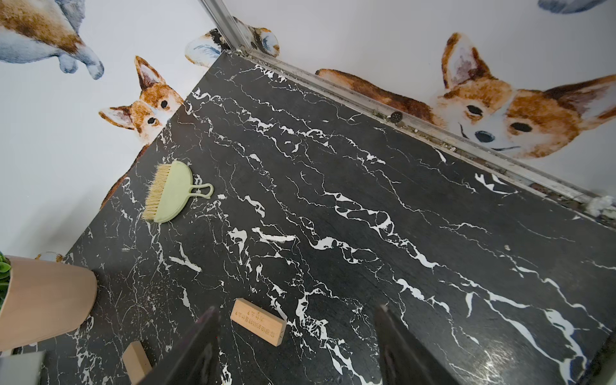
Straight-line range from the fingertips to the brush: 0.41 m.
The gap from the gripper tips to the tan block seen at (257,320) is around 0.21 m.
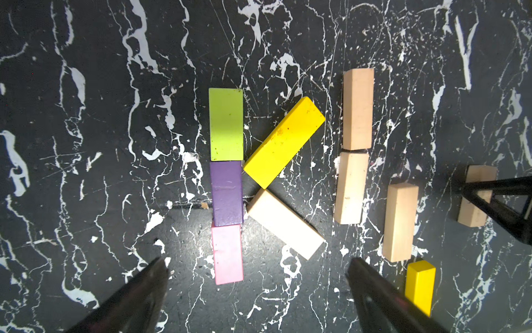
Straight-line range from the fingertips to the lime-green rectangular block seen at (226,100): 0.13 m.
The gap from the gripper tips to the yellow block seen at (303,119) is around 0.13 m.
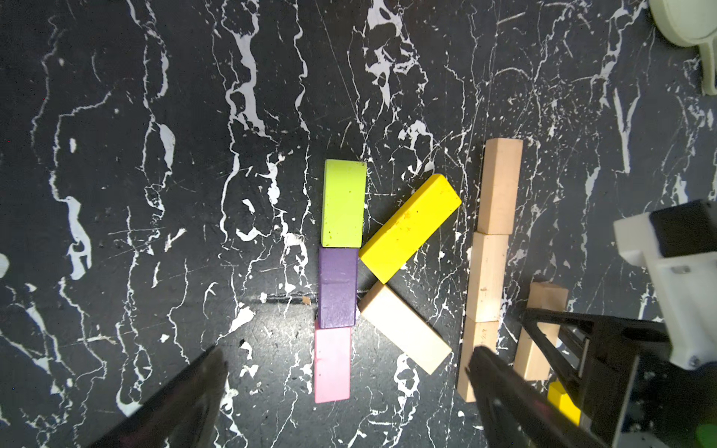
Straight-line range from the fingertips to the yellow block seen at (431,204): 0.14 m.
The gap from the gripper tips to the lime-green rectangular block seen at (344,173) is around 0.12 m.
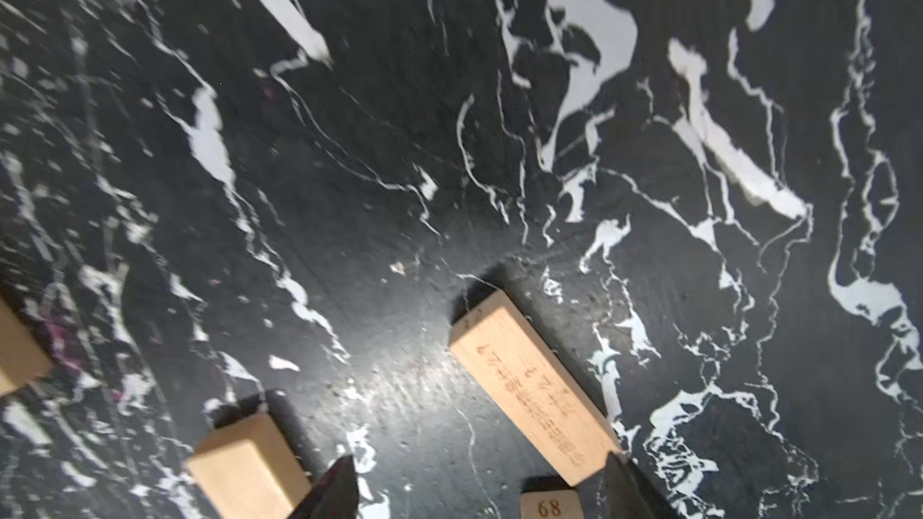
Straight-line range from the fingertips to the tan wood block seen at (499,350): 0.05 m.
